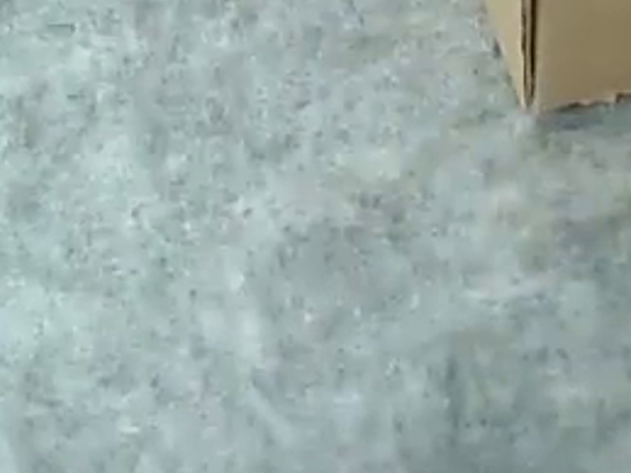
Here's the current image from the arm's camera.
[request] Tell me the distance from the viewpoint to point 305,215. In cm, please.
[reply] 18.4 cm.
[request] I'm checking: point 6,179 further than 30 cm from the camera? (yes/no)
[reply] No.
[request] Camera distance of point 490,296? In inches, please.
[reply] 6.8 in.
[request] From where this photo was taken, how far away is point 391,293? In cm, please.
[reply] 17.5 cm.
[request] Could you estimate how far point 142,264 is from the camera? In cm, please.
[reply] 18.4 cm.
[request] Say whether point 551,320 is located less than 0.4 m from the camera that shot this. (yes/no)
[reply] Yes.
